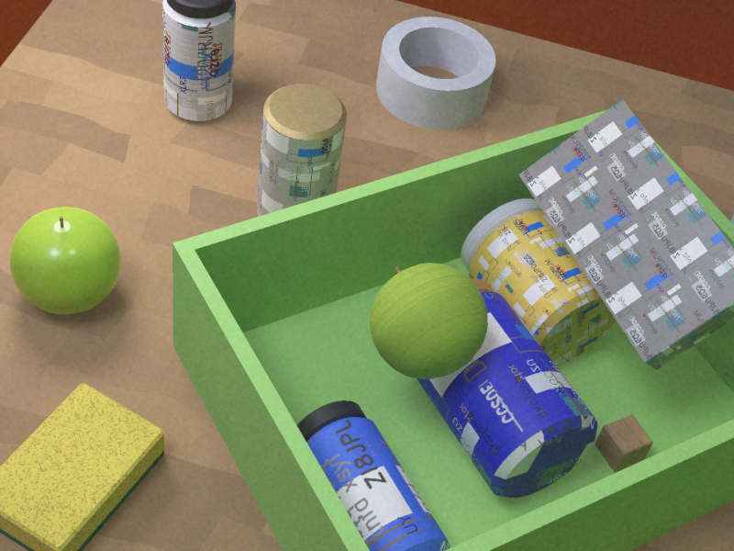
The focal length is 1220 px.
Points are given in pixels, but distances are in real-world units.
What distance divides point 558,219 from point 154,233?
340 millimetres

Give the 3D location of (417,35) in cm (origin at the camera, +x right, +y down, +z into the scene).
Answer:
(4.9, -23.1, 117.1)

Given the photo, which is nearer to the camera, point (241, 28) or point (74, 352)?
point (74, 352)

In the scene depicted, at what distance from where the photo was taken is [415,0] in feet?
7.77

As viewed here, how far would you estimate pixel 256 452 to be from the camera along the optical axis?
2.713 ft

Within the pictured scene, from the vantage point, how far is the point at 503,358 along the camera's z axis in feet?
2.82

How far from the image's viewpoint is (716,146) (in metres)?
1.18

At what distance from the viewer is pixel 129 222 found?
1.02 metres

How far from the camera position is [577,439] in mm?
852

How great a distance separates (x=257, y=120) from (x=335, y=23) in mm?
171

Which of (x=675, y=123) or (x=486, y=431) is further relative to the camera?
(x=675, y=123)

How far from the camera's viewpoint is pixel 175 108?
3.621 ft

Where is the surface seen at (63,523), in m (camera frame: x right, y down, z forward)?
(-0.200, 0.164, 0.804)

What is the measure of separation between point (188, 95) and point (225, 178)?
0.274 ft

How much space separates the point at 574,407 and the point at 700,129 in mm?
457

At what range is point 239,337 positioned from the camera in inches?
31.84

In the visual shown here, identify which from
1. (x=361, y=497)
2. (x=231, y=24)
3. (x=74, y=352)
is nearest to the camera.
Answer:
(x=361, y=497)

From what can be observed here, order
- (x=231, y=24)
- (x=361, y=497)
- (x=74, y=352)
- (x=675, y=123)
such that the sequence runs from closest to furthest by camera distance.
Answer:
(x=361, y=497), (x=74, y=352), (x=231, y=24), (x=675, y=123)

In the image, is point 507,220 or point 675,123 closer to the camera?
point 507,220

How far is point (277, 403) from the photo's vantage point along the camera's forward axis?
77.8cm

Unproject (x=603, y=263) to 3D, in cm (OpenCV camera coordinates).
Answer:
(17.2, -0.9, 88.4)

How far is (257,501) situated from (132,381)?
140mm

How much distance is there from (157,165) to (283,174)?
0.503 ft
